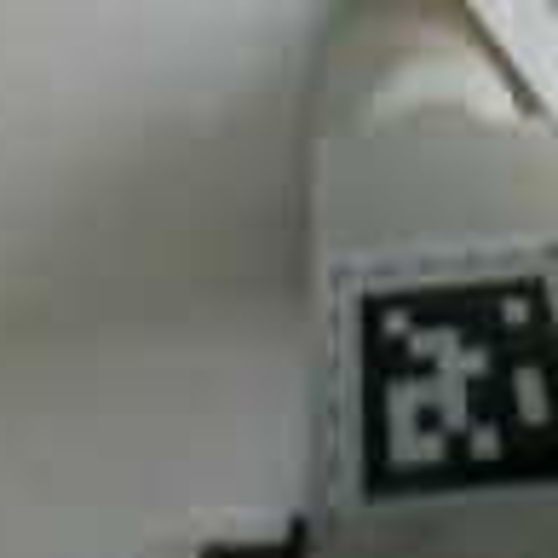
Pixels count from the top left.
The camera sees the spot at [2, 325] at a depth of 16 centimeters.
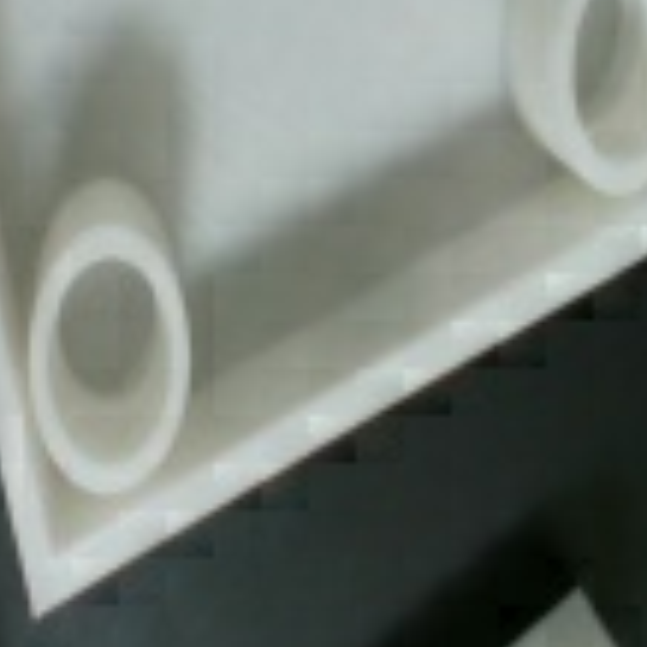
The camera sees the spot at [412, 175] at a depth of 23 centimeters.
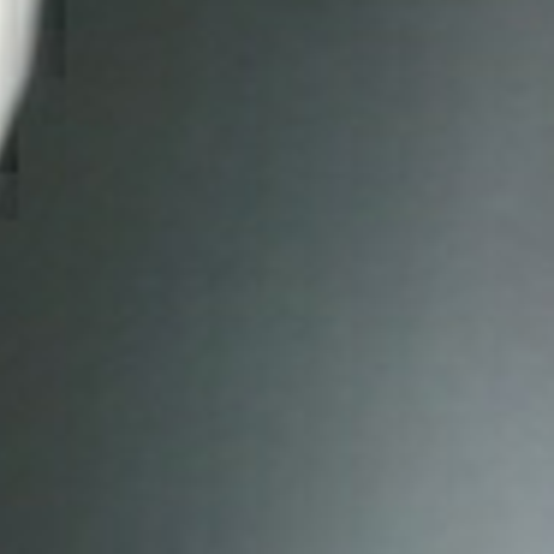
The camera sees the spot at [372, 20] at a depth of 13 centimeters.
